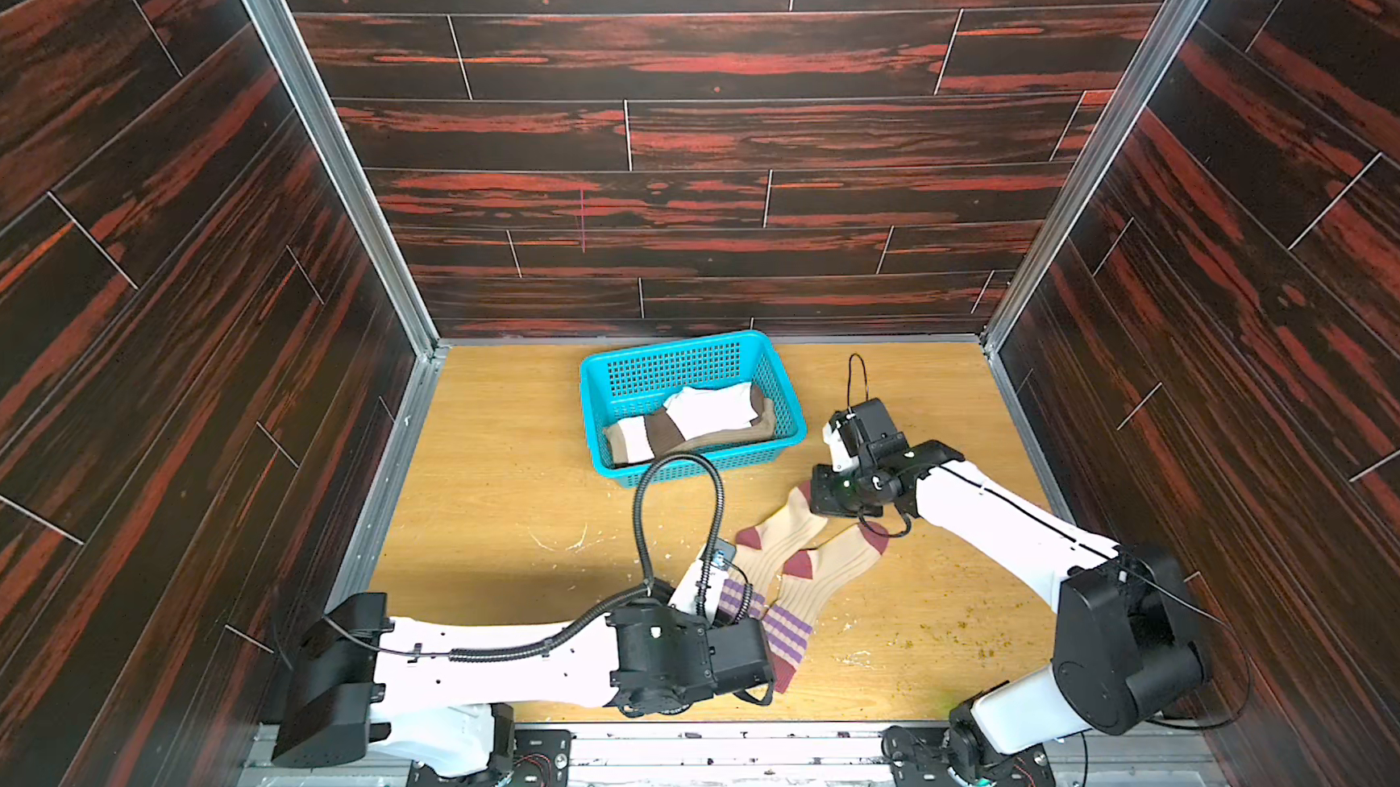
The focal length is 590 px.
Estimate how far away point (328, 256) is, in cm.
93.0
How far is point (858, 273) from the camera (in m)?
1.113
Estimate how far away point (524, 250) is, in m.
1.065
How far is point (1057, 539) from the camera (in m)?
0.495
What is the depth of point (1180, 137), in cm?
79.6
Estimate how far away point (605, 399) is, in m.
1.108
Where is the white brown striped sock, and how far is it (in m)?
(702, 410), 1.051 m
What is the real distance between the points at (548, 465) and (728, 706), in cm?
48.6
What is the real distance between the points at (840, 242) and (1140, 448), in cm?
55.6
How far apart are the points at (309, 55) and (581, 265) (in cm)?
48.5
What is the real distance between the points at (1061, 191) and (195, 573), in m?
1.351
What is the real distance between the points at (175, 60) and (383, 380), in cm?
57.7
